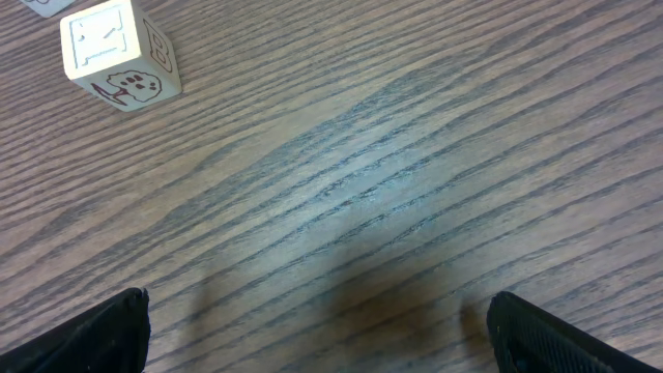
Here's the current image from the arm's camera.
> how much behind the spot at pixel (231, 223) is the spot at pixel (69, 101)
roughly 2.2 centimetres
